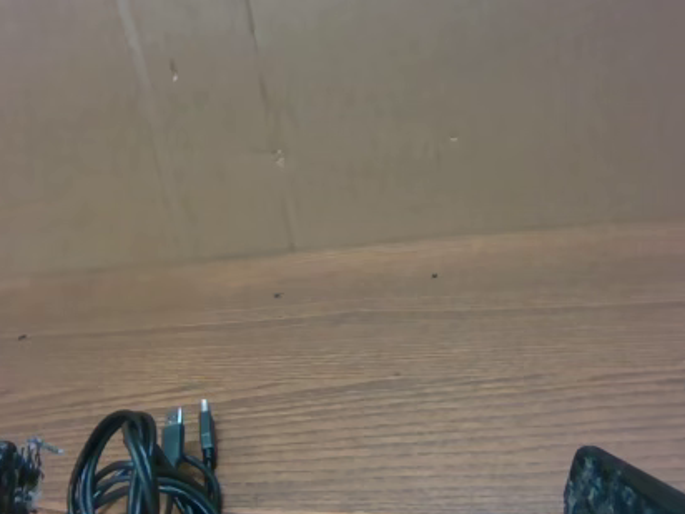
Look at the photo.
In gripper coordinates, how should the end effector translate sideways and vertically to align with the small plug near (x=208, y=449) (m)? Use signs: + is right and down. -0.066, 0.181
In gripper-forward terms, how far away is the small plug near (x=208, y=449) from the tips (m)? 0.202
